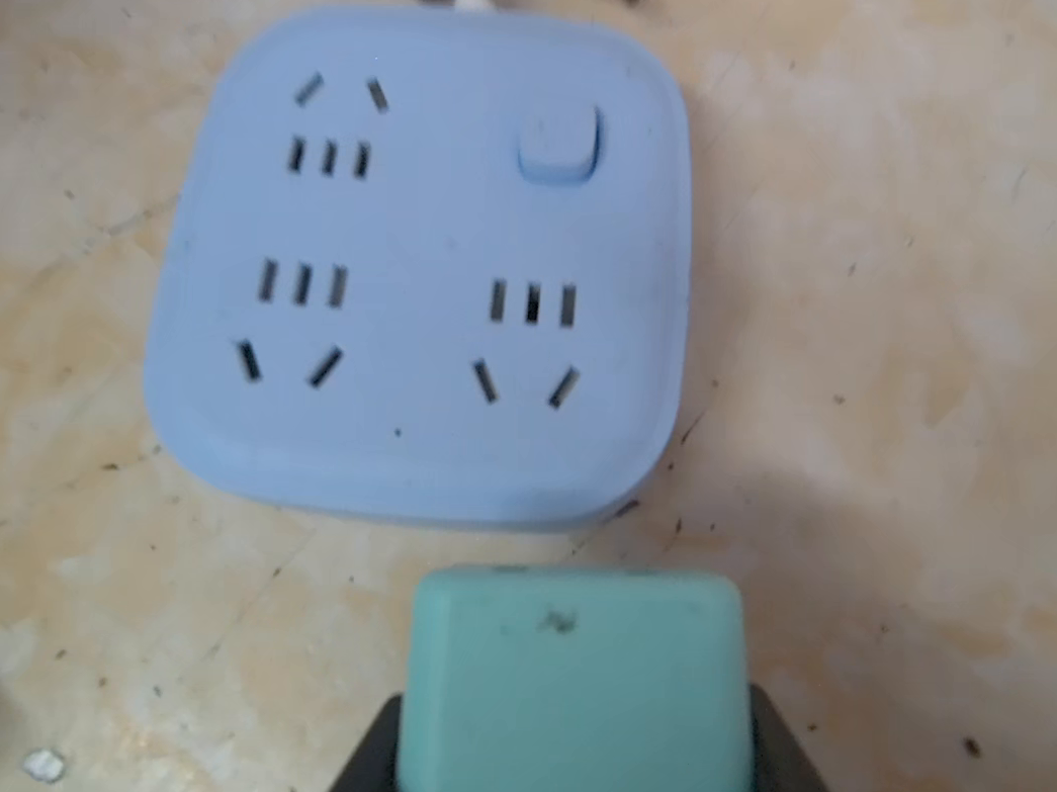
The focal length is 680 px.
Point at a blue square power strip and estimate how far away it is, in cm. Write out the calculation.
Pixel: (430, 264)
Edge pixels: (209, 106), (691, 177)
Apparent size = sqrt((691 - 209)**2 + (177 - 106)**2) = 487 px
True size ~ 9.7 cm
Depth = focal length * true size / apparent size = 680 * 9.7 / 487 = 13.5 cm
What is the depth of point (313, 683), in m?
0.133
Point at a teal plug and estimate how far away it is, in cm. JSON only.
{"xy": [576, 650], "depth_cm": 7.5}
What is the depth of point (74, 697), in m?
0.132
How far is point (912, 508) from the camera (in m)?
0.143
